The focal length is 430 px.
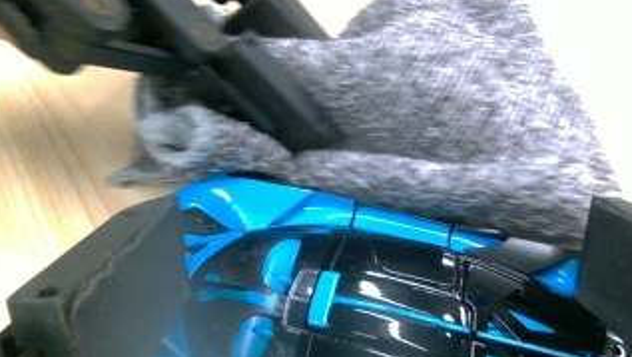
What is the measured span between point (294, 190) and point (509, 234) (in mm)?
53

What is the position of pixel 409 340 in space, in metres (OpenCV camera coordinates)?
(0.017, 0.029, 0.076)

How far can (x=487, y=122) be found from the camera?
10.8cm

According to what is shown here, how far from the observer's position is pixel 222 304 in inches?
3.44

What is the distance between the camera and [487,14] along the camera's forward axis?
13.6 cm

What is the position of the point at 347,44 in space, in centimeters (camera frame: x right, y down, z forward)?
(0.9, -3.5, 11.6)

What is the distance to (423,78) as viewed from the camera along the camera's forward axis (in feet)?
0.365

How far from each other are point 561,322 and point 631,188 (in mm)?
85

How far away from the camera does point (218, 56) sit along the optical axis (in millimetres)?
101

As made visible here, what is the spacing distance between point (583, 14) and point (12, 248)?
237mm

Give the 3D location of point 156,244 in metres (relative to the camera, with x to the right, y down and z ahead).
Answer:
(-0.027, 0.011, 0.075)

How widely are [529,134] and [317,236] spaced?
0.193 ft

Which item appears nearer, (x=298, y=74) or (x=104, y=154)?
(x=298, y=74)

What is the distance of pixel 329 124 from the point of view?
0.117 m

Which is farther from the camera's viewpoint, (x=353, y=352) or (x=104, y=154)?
(x=104, y=154)

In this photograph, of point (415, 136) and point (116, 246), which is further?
point (415, 136)

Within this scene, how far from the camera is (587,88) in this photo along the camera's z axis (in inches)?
6.39

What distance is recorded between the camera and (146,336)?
7.1 cm

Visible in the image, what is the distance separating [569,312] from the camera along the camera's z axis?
78mm

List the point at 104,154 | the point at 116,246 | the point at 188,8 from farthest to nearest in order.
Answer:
the point at 104,154, the point at 188,8, the point at 116,246

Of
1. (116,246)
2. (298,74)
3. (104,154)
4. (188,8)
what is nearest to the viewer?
(116,246)

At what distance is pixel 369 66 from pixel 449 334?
6.9 centimetres

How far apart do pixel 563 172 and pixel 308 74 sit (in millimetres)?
66
